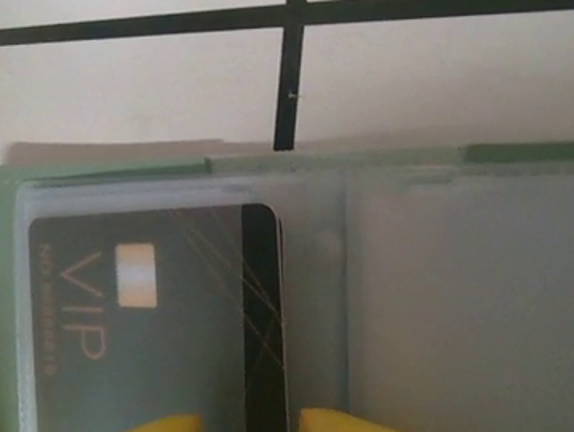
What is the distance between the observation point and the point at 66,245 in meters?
0.123

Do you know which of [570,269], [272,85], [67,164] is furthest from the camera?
[67,164]

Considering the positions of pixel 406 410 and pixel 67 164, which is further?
pixel 67 164

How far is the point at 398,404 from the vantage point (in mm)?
97

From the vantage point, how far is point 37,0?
0.135 m

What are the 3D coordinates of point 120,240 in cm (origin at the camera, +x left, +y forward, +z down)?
(3.1, 11.7, 0.5)

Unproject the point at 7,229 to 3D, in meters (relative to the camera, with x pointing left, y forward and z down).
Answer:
(0.061, 0.134, 0.003)

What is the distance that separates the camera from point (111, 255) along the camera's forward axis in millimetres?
118

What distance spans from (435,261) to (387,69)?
0.030m

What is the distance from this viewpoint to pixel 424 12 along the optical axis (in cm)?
9.7

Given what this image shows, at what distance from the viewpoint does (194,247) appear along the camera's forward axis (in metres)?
0.110

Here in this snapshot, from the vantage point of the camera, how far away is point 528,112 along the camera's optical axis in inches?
3.56

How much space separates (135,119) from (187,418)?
61 millimetres

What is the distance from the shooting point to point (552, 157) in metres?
0.089

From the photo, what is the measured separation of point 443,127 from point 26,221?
3.38 inches

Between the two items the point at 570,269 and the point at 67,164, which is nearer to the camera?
the point at 570,269

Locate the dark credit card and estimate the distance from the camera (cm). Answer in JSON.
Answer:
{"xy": [125, 335], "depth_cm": 11.7}
